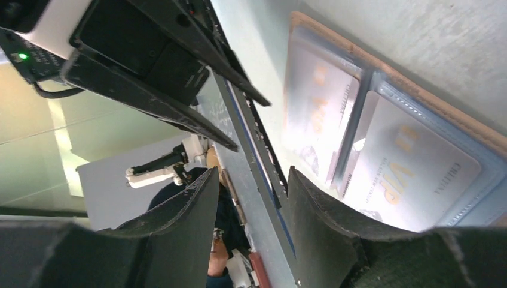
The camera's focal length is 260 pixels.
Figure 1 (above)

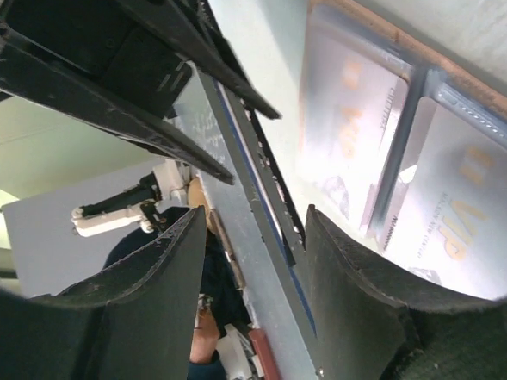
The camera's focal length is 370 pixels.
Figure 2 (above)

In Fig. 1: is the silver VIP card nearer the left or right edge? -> right
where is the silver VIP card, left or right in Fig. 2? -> right
